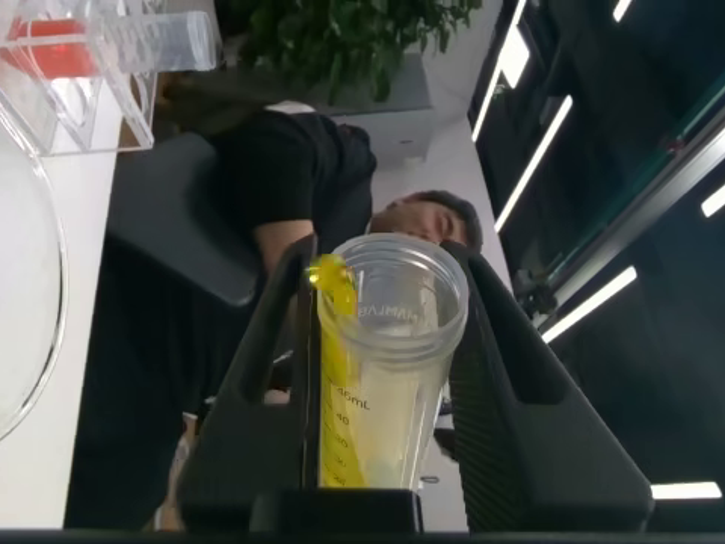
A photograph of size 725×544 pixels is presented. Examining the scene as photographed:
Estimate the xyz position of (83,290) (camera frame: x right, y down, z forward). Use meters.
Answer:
(-0.201, 0.014, 0.343)

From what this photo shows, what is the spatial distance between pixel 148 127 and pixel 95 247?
4.76 inches

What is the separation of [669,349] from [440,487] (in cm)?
240.1

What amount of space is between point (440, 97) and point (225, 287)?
382.5 centimetres

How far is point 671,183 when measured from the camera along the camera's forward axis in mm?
3420

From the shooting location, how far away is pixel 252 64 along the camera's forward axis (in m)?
2.844

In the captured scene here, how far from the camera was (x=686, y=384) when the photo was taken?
3855 millimetres

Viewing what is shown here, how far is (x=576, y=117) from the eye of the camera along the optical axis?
475.2 cm

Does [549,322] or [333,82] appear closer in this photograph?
[333,82]

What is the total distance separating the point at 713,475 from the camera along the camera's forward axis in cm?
370.5

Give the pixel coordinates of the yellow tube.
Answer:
(381, 377)

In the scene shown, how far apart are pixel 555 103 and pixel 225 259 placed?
16.906 ft

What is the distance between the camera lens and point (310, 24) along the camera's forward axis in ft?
8.714

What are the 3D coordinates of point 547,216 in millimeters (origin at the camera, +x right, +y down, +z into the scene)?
(1943, -579, 5243)

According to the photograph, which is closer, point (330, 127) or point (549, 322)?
point (330, 127)

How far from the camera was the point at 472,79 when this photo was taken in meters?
3.962

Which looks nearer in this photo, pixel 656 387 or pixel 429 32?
pixel 429 32

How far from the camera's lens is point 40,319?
0.285m
